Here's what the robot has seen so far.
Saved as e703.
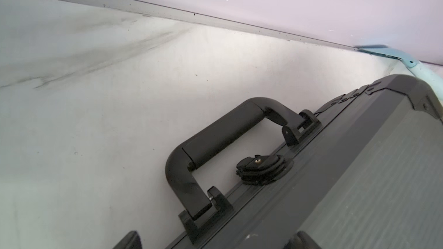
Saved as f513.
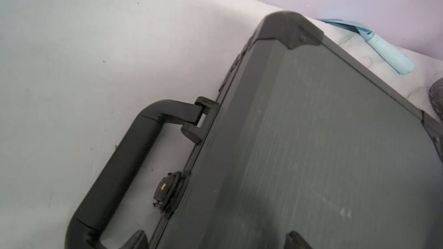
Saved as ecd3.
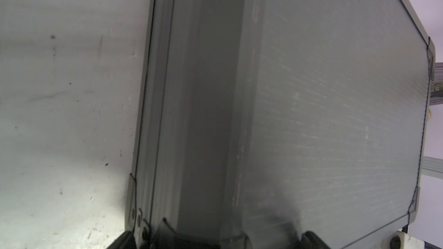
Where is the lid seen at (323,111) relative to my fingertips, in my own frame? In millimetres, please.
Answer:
Right: 54 mm, then up: 50 mm, then forward: 34 mm.
